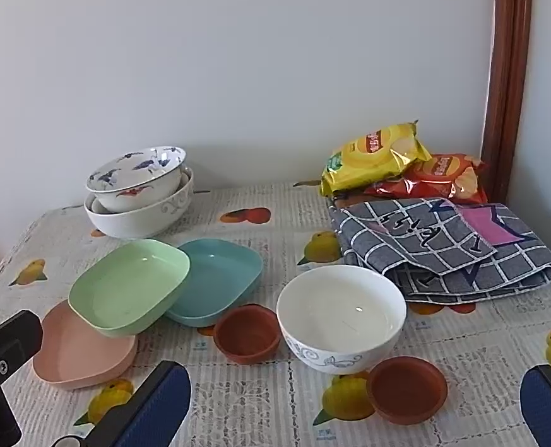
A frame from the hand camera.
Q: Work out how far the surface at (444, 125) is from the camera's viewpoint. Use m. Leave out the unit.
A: 0.704
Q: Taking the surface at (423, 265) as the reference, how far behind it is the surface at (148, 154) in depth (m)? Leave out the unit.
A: 0.288
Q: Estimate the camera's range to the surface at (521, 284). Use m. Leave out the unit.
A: 0.394
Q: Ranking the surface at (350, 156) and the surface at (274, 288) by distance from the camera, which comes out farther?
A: surface at (350, 156)
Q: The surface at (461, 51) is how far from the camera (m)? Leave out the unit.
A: 0.630
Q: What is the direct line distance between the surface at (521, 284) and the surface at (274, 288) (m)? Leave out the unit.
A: 0.304
